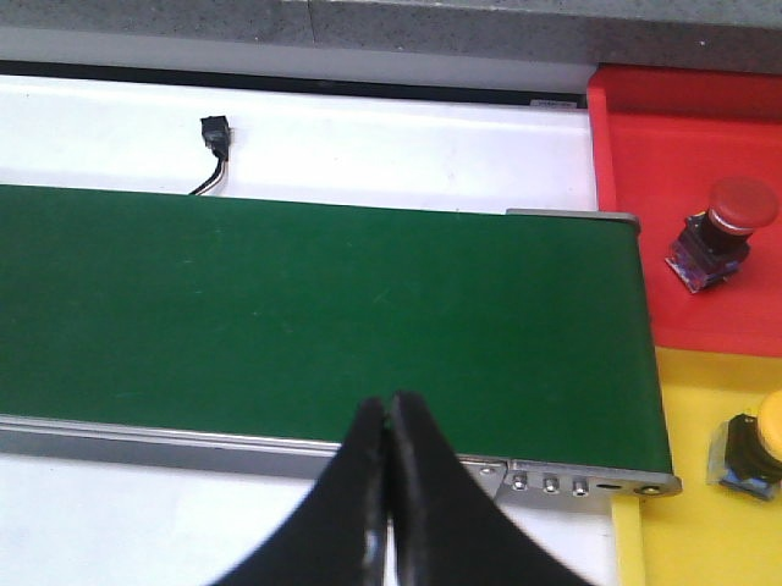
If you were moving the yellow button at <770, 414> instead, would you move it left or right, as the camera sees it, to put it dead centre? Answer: left
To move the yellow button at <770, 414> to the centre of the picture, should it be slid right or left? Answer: left
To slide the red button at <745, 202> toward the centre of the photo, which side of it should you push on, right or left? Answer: right
